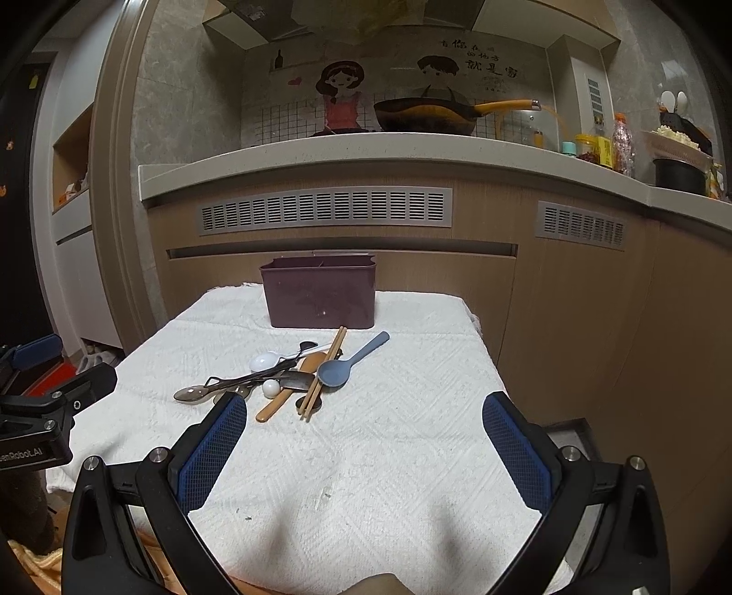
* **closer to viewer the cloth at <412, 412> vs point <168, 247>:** cloth at <412, 412>
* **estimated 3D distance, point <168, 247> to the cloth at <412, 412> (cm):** 75
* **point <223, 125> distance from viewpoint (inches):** 34
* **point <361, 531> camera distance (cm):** 16
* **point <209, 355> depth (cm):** 39
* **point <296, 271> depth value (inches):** 17
